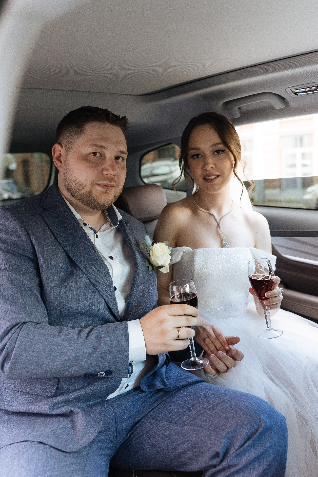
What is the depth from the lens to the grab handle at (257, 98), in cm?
146.0
